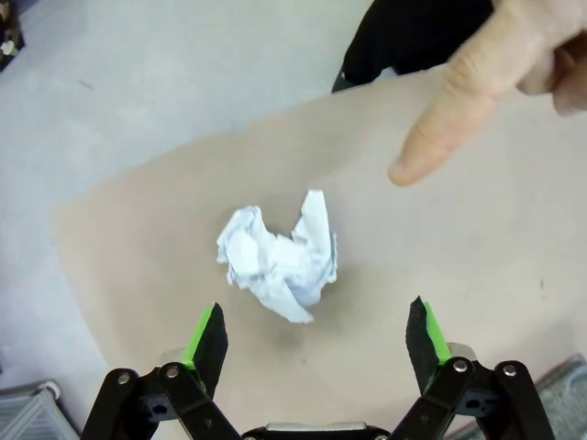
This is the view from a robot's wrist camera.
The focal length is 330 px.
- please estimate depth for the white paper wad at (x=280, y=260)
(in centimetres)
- Around 15.0 centimetres.
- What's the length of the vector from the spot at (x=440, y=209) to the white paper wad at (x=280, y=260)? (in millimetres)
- Around 108 millimetres.
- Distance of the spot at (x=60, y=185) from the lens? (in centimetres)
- Around 100.1 centimetres.
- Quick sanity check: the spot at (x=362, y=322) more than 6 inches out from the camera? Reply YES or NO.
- YES.
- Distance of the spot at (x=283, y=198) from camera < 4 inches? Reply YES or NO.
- NO.
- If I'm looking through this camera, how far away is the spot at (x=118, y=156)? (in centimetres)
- Around 101.5 centimetres.
